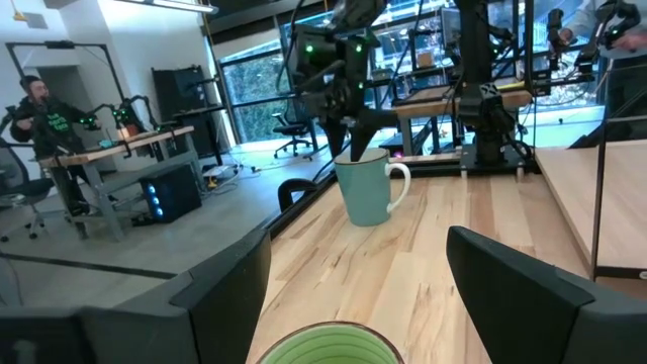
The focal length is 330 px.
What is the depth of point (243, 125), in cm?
531.1
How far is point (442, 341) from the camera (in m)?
0.305
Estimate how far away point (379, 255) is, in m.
0.469
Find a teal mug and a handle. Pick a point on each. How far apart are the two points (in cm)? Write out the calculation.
Teal mug: at (362, 175), depth ≈ 52.4 cm
Handle: at (396, 166), depth ≈ 55.3 cm
Offset across the image ≈ 6.3 cm
Depth offset = 55.3 − 52.4 = 2.9 cm
Distance = √(offset across the image² + depth offset²) = √(6.3² + 2.9²) = 6.9 cm
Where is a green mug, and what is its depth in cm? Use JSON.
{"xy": [338, 342], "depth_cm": 20.4}
